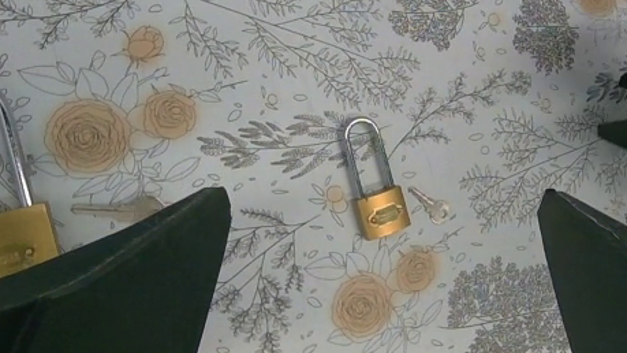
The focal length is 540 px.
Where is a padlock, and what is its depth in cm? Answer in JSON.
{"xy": [383, 214], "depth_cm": 32.3}
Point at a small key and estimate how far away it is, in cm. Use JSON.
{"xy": [437, 208], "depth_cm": 35.2}
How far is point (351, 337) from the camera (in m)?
0.327
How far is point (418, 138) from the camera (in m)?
0.348
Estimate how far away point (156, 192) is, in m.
0.286
